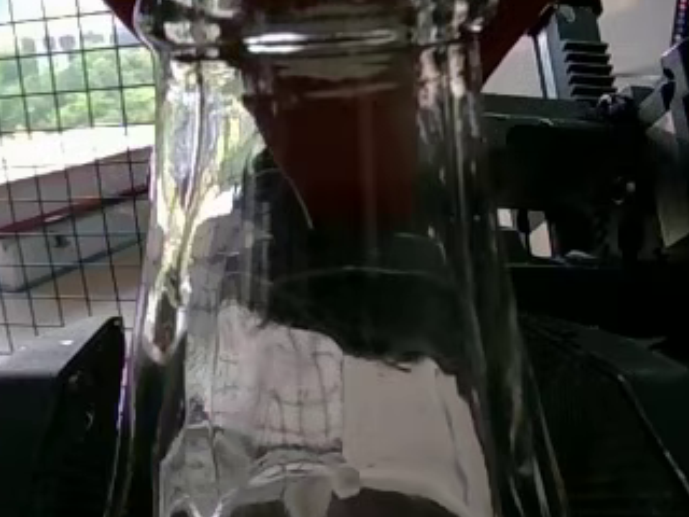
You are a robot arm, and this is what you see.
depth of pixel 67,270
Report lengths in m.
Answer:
0.518
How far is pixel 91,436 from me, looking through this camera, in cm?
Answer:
7.4
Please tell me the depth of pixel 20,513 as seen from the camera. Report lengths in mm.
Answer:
61
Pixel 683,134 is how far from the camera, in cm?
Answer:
12.6
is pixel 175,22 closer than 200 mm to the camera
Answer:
Yes.
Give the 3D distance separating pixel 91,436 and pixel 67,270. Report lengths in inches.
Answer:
18.5
